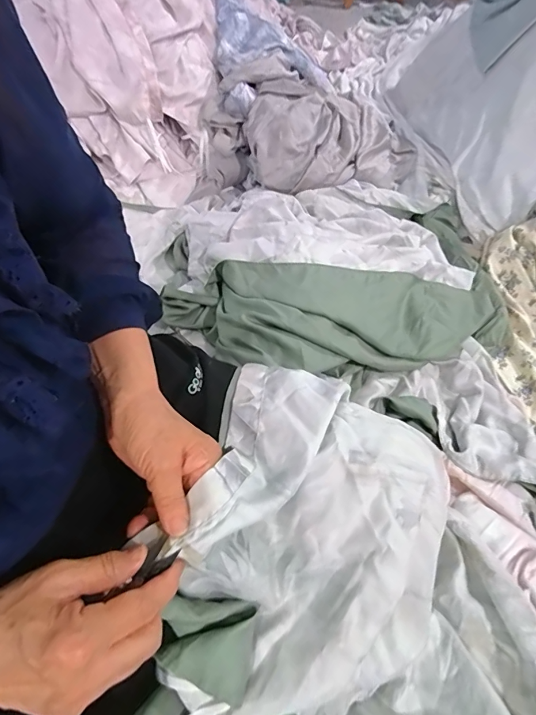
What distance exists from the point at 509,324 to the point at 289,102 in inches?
32.10

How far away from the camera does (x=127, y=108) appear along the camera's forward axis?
3.605ft

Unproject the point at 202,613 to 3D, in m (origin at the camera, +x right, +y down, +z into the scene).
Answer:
(-0.054, 0.214, 0.331)

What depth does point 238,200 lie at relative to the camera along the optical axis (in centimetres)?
109.6

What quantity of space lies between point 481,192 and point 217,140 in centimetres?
79.1

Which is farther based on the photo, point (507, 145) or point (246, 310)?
point (507, 145)

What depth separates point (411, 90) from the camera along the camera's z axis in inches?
64.47

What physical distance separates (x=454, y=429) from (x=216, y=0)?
141.6 centimetres

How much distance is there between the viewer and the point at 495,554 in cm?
61.1

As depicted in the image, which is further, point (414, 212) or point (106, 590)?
point (414, 212)

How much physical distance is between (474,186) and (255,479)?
3.955 ft

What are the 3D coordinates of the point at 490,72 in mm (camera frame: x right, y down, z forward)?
(712, -913, 1265)

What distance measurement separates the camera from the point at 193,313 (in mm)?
880

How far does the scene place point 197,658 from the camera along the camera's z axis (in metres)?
0.343

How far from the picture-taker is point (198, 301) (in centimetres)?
87.4

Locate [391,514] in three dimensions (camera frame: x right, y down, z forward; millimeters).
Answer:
(114, 145, 365)

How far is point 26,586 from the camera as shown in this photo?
0.248 m

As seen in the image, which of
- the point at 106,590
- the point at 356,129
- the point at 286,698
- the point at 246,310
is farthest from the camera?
the point at 356,129

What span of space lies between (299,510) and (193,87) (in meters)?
1.234

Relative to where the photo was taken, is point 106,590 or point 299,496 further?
point 299,496

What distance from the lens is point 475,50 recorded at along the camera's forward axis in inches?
53.14

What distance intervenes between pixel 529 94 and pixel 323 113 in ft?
1.953

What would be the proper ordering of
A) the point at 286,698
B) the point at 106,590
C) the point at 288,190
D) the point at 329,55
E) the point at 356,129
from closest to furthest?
1. the point at 106,590
2. the point at 286,698
3. the point at 288,190
4. the point at 356,129
5. the point at 329,55
